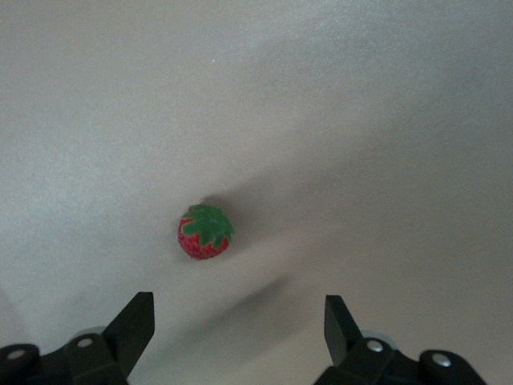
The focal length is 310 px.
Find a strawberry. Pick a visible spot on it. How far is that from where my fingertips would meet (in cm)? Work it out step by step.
Where the fingertips would meet: at (239, 313), depth ≈ 16.4 cm
Strawberry: at (205, 232), depth ≈ 16.4 cm
Ahead = object depth - fingertip depth = 16.4 - 16.4 = 0.0 cm
Right of the fingertips ≈ -1.8 cm
Down from the fingertips ≈ -4.3 cm
Total distance = √(ahead² + right² + down²) = √(0.0² + (-1.8)² + (-4.3)²) = 4.7 cm
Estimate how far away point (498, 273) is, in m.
0.207
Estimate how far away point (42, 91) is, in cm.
16.9
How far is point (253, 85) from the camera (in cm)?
17.3
